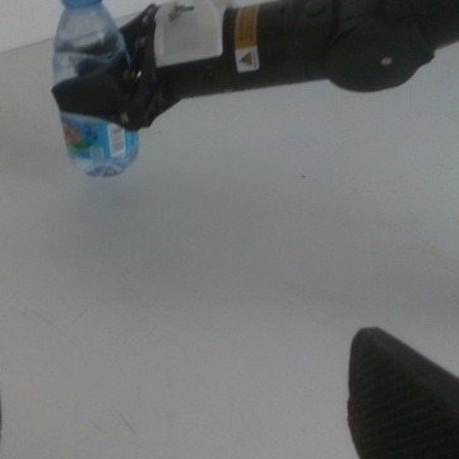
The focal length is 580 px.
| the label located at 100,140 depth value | 46.3 centimeters. |
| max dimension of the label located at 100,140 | 5.6 centimeters. |
